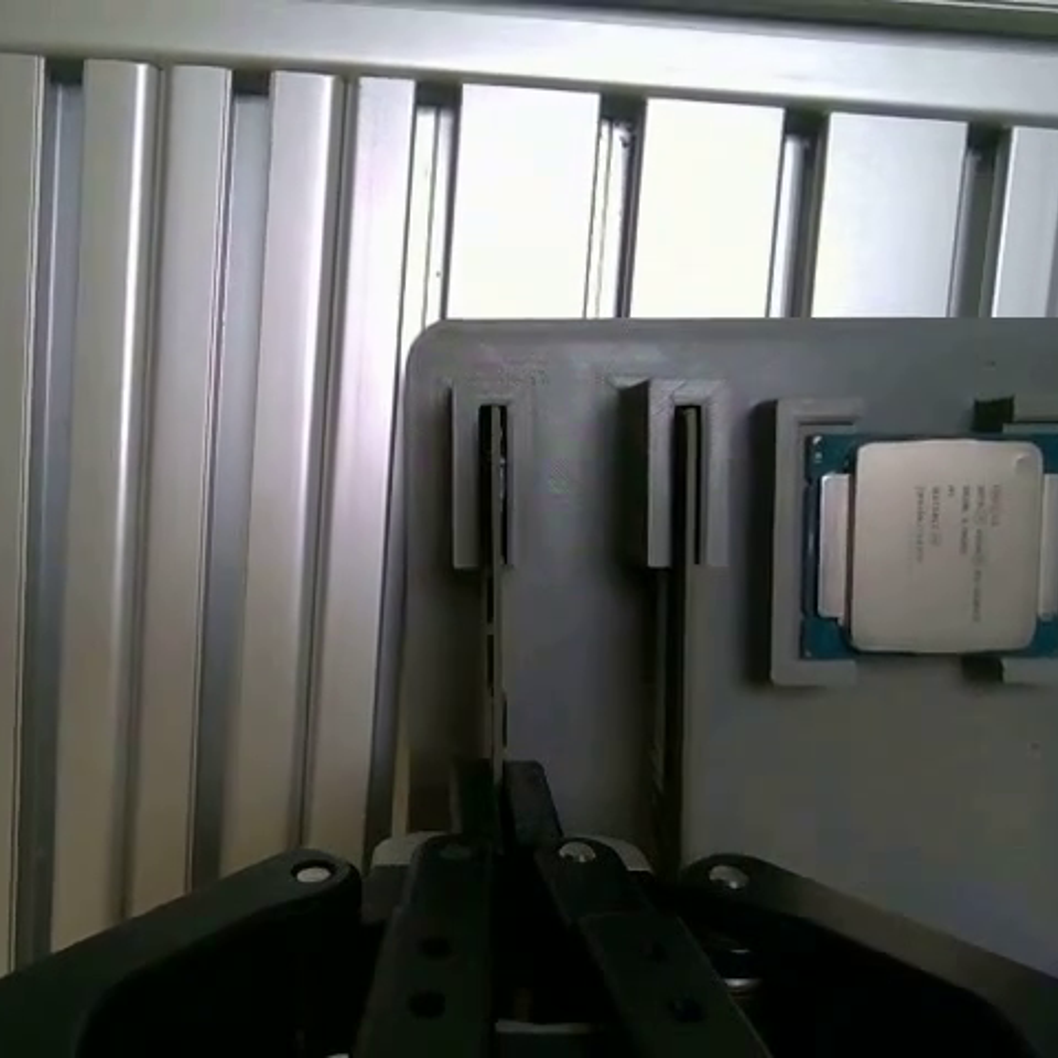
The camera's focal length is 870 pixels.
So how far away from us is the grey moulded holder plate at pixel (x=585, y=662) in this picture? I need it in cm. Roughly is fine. The camera is 18 centimetres from the grey moulded holder plate at pixel (x=585, y=662).
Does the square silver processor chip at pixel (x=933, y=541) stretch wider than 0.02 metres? Yes.
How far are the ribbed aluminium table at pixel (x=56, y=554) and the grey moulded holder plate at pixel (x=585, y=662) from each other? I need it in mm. 119 millimetres or so.
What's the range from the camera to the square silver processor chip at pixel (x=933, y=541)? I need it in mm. 170 millimetres.
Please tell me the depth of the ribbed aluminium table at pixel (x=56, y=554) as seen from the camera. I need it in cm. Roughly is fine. Roughly 19 centimetres.
